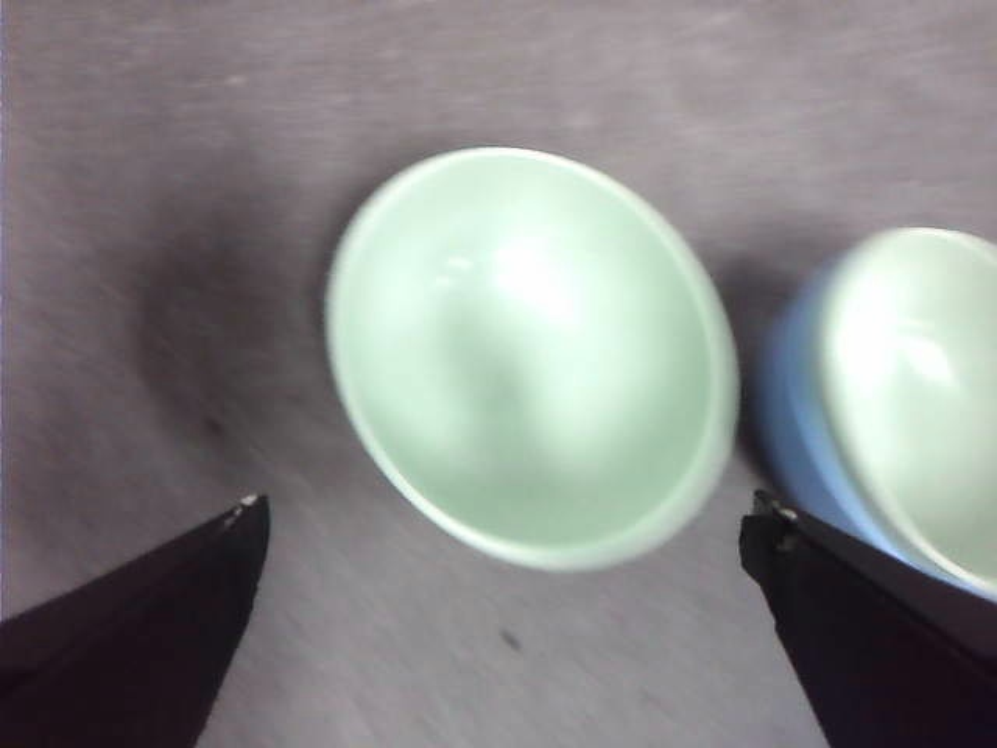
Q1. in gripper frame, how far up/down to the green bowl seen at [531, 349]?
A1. 2.1 centimetres down.

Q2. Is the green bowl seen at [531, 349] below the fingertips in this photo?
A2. No.

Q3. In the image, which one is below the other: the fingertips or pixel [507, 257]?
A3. The fingertips.

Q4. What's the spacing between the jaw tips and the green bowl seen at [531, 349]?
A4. Roughly 16.5 centimetres.

